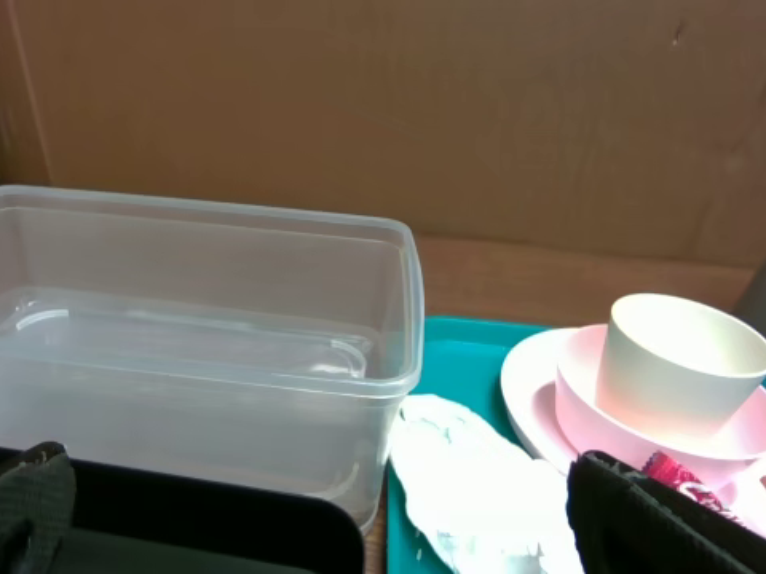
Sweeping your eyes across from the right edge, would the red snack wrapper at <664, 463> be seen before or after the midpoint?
before
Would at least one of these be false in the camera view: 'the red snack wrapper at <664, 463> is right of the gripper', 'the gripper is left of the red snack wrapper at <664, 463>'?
no
